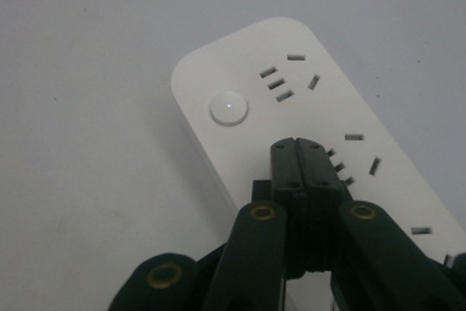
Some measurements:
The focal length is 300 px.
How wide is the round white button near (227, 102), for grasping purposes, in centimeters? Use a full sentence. The true width of the round white button near (227, 102) is 1.4 cm.
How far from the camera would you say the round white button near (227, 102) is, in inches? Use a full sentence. In this image, the depth of the round white button near (227, 102) is roughly 4.6 in.
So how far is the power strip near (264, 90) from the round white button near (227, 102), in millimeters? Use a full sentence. A string stretched from the power strip near (264, 90) to the round white button near (227, 102) would measure 16 mm.
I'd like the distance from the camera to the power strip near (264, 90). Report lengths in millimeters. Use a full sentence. The estimated depth of the power strip near (264, 90) from the camera is 122 mm.
